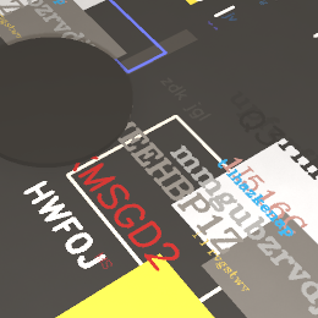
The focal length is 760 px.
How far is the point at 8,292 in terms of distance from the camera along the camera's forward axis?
365 millimetres

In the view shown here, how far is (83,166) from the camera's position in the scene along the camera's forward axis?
1.361ft

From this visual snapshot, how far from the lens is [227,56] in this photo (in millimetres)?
475

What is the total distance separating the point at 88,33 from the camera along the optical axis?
47.9cm

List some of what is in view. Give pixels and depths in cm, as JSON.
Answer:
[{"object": "coaster", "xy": [48, 102], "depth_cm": 43.6}]

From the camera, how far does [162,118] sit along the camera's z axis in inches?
17.36

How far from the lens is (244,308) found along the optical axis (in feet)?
1.22

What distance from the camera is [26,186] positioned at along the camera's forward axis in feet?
1.32

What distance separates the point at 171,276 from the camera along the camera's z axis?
378 millimetres
